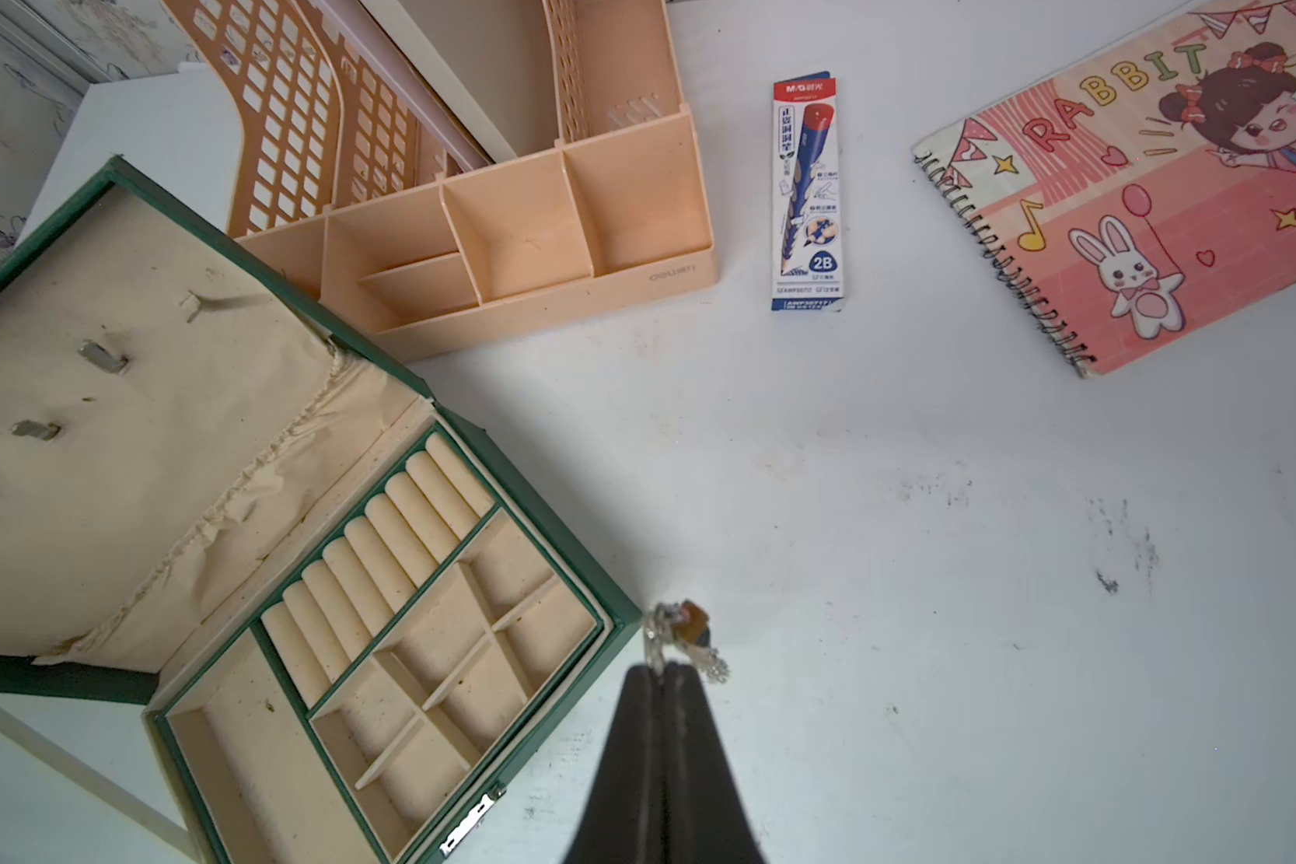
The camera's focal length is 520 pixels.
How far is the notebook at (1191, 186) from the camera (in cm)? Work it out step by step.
Real size ≈ 20.2 cm
Opposite edges: (1119, 42), (1250, 303)
Size in the image = √((1250 - 1119)² + (303 - 42)²) = 292 px
Distance = focal length · real size / size in the image = 520 · 20.2 / 292 = 36.0 cm
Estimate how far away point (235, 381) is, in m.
0.272
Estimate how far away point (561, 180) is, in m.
0.342
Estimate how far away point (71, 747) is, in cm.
35.6
